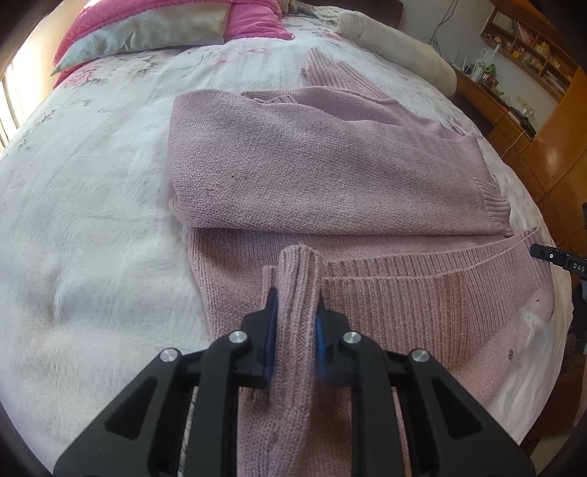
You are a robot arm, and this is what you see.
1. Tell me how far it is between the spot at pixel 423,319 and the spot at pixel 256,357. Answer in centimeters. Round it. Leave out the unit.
12
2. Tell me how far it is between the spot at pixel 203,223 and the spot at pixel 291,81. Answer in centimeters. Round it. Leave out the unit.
29
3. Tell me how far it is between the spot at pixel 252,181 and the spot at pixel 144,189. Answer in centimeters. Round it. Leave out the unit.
10
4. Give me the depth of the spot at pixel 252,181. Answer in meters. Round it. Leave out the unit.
0.16
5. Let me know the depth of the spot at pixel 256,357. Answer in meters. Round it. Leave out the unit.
0.07
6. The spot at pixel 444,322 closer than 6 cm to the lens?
No.
